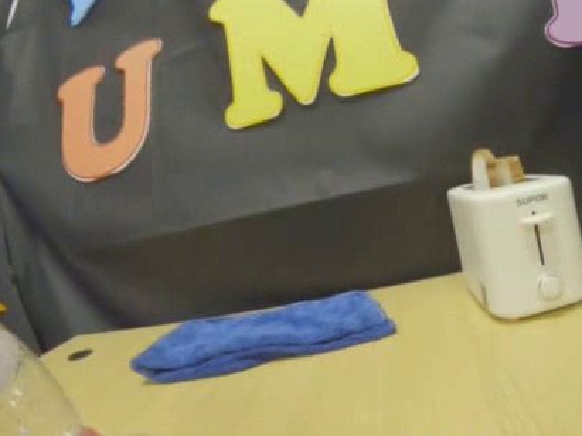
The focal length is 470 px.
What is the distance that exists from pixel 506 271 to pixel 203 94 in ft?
2.23

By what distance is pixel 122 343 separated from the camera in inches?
34.33

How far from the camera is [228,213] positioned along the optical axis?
876 millimetres

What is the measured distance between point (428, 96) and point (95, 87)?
754mm

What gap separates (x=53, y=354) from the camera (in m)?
0.94

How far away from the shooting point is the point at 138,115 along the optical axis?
949 mm

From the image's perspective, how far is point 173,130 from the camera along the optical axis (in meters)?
0.92

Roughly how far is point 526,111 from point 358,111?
274 mm

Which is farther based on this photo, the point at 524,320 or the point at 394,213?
the point at 394,213

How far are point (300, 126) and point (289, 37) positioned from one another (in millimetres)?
194

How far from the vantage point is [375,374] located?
1.439 ft

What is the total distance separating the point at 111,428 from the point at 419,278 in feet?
1.87

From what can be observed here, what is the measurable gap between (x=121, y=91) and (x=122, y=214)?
302 mm

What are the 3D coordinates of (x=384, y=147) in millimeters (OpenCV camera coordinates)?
(149, -133, 753)

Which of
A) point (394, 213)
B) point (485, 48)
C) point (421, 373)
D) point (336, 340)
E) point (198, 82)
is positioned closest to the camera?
point (421, 373)

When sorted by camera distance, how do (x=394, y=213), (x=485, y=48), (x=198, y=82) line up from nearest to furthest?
(x=485, y=48)
(x=394, y=213)
(x=198, y=82)

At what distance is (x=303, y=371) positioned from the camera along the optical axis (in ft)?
1.64

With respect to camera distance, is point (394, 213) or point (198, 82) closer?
point (394, 213)

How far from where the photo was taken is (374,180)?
0.77m

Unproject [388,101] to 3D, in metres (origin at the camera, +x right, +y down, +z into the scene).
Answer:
(0.151, -0.222, 0.742)

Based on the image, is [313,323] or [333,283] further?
[333,283]

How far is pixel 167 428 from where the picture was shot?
424 mm

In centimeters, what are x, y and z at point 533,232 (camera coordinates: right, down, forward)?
(25.6, 1.3, 44.9)
